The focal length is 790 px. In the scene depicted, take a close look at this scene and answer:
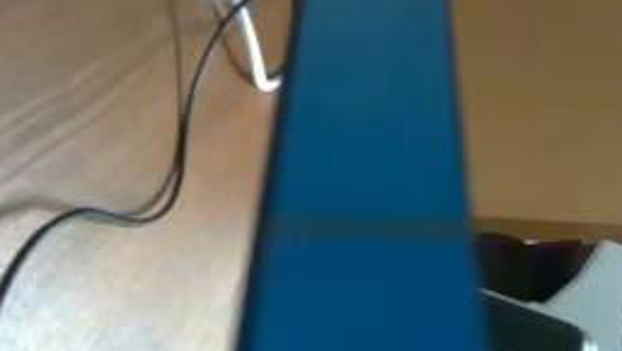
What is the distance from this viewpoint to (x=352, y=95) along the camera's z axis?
8.1 centimetres

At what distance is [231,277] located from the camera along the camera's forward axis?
0.584 m

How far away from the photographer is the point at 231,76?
578 mm

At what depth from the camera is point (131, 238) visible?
459 millimetres

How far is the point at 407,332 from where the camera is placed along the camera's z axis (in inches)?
2.45

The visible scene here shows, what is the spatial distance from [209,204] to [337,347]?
491 millimetres

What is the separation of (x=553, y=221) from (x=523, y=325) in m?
0.811

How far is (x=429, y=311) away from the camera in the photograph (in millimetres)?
63

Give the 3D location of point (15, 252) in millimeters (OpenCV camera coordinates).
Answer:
(-131, 34, 367)

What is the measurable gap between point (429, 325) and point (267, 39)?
0.595 metres

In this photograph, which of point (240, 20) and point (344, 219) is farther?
point (240, 20)

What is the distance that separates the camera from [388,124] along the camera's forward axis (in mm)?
78

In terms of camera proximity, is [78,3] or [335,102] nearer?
[335,102]

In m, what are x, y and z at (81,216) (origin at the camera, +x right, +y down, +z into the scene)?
(-0.115, 0.020, 0.411)

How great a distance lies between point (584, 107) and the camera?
867 millimetres

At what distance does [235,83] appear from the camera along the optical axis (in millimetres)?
588

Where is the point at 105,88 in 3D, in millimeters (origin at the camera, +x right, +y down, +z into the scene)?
(-108, -47, 429)

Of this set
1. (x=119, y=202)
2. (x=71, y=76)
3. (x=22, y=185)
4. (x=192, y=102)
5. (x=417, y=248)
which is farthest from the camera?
(x=192, y=102)

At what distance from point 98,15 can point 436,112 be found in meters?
0.371

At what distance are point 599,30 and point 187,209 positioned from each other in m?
0.528

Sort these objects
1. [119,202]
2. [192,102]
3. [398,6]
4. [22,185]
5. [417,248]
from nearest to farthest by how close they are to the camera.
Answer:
1. [417,248]
2. [398,6]
3. [22,185]
4. [119,202]
5. [192,102]

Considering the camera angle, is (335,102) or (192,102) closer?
(335,102)
